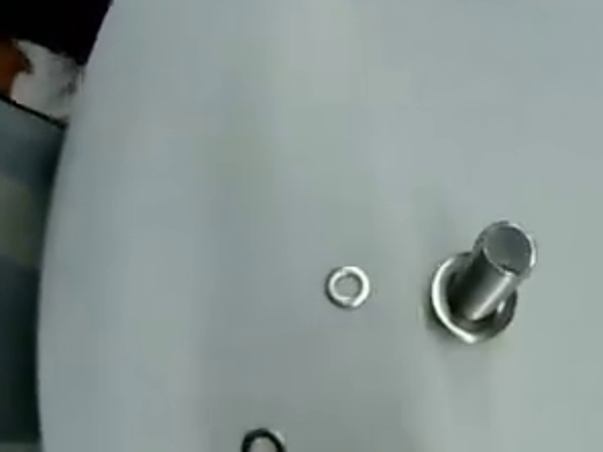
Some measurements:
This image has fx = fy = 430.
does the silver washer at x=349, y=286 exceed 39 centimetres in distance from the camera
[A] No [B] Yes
[A]
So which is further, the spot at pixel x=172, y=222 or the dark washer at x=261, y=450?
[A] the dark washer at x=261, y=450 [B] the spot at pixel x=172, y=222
[B]
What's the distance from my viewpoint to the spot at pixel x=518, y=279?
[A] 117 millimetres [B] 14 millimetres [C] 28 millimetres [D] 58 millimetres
[A]
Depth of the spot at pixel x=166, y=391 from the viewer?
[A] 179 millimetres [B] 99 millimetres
[A]
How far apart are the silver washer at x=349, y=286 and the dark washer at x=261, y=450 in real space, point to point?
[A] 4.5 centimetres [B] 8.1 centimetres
[B]
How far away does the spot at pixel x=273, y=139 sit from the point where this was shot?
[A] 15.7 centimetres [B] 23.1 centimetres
[B]
